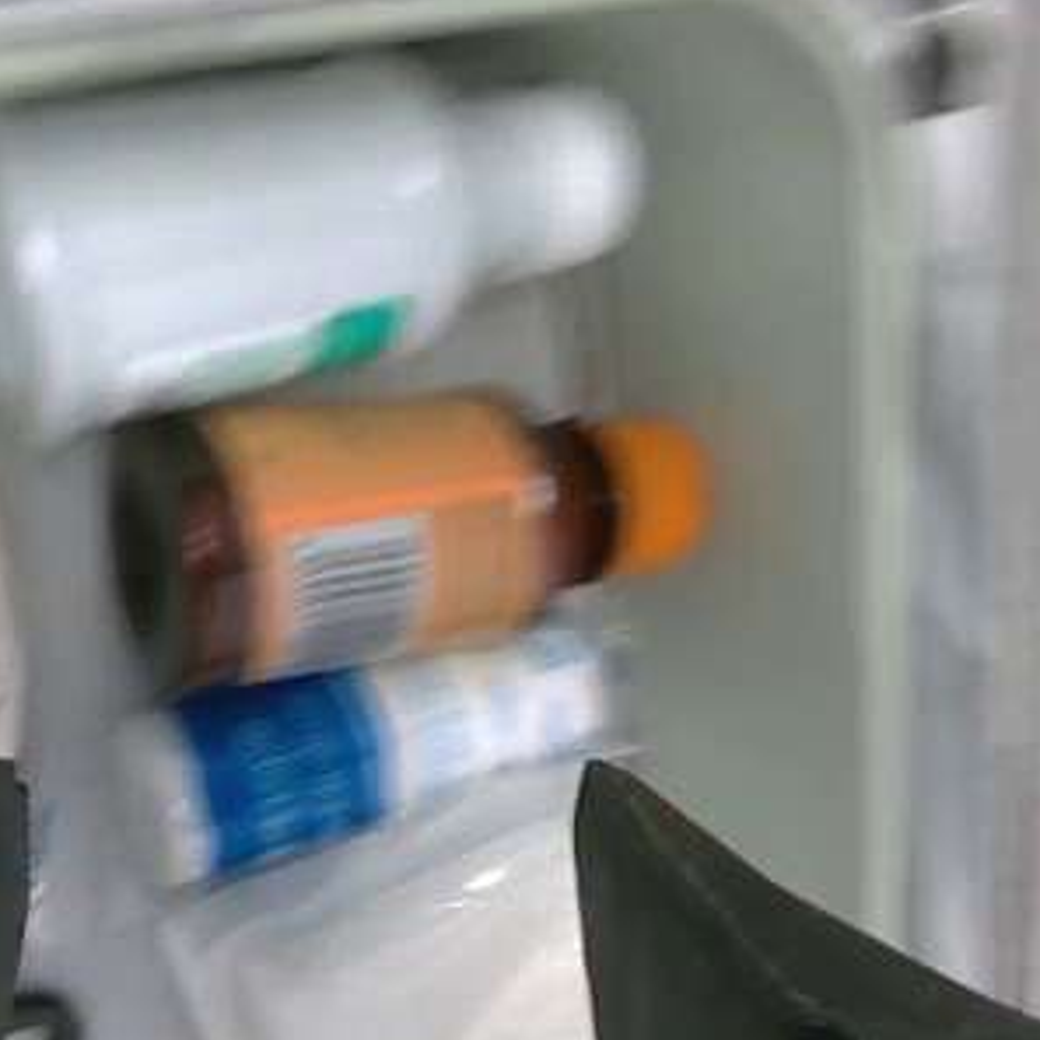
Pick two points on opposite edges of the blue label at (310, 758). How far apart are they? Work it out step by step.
True size ≈ 3.0 cm
Edges: (204, 785), (377, 742)
Apparent size = √((377 − 204)² + (785 − 742)²) = 178 px
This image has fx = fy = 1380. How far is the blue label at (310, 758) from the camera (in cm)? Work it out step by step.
Depth = focal length × true size / apparent size = 1380 × 3.0 / 178 = 23.3 cm
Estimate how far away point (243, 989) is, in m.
0.256
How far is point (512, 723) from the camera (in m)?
0.240
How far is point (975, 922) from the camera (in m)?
0.234
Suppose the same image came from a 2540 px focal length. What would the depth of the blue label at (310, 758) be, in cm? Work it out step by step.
Depth = focal length × true size / apparent size = 2540 × 3.0 / 178 = 42.8 cm
